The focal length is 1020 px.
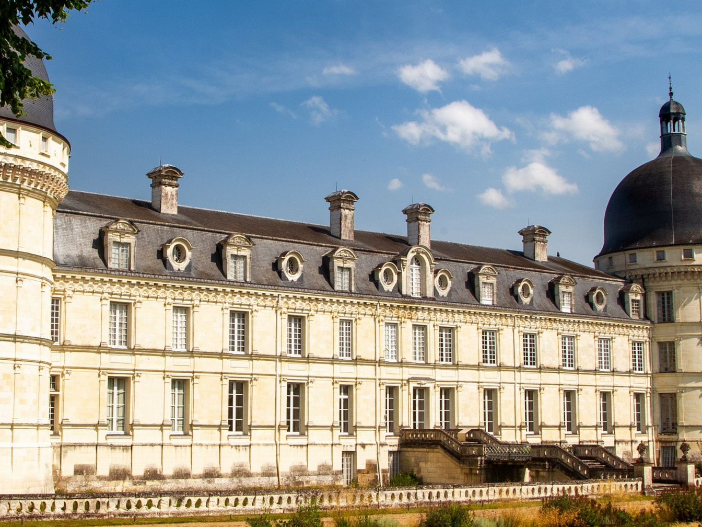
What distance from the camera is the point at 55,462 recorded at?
32.9 meters

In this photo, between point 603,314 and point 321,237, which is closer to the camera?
point 321,237

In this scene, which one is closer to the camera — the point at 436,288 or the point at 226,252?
the point at 226,252

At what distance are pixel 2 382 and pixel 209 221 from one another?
46.2ft

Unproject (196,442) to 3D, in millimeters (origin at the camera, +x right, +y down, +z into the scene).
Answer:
(-5612, 6501, 36750)

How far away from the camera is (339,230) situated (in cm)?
4554

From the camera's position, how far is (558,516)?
1010 inches

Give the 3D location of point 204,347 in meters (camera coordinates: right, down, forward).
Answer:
(-5.44, 3.14, 37.54)

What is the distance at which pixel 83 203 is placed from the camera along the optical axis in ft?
122

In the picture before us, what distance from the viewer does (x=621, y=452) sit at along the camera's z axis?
53.2m

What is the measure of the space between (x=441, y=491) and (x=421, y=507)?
9.54 ft

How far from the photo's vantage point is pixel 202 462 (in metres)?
36.8

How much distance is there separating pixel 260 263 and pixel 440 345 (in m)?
10.2

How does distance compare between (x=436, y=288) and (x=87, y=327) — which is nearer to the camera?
(x=87, y=327)

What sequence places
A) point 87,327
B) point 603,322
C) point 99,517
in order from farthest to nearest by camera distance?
point 603,322 → point 87,327 → point 99,517

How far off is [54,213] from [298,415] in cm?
1314

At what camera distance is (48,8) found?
11.2 meters

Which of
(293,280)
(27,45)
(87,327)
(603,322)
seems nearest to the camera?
(27,45)

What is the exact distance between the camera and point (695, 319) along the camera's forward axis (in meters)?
54.6

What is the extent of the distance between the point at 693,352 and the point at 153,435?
30.8m

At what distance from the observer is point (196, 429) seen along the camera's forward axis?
1450 inches

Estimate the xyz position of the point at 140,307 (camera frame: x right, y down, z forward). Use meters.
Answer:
(-7.54, 1.57, 35.94)

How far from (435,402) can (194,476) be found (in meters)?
13.1
